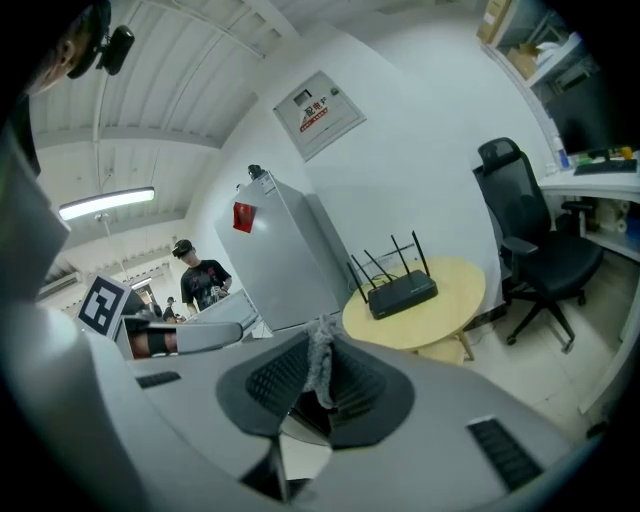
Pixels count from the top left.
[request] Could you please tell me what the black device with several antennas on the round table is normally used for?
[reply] It is normally used to provide a wireless internet or network connection.
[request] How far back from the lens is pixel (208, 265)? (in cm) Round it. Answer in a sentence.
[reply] The camera is 135 cm from pixel (208, 265).
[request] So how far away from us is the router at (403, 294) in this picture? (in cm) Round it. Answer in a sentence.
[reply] It's 50 cm away.
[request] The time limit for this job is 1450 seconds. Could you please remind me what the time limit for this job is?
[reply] The time limit for this job is 1450 seconds.
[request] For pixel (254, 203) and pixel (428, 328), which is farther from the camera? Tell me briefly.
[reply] Pixel (254, 203), by depth.
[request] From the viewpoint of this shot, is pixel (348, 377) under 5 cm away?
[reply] Nope
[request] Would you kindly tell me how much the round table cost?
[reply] The photo can't show its price.
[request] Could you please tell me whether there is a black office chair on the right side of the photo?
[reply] Yes, there is a black office chair on the right side.
